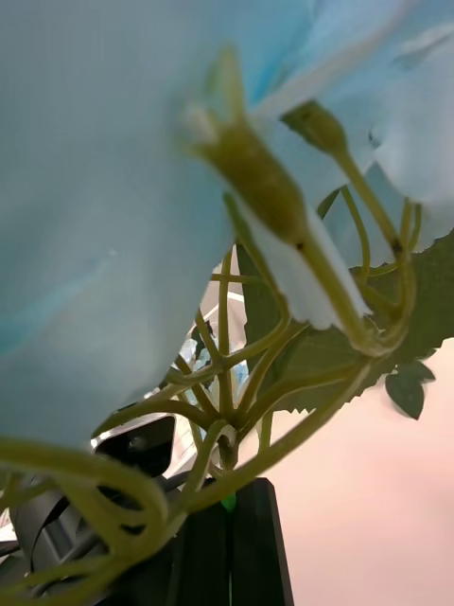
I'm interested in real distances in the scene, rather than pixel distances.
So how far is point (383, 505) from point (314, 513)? About 3.3 in, straight-line.
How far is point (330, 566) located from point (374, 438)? ~6.2 in
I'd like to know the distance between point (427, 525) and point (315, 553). My estimate is 4.8 in.
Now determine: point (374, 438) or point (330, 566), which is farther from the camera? point (374, 438)
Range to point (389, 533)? The depth is 14.8 in.
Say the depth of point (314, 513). Estimated at 17.4 in.
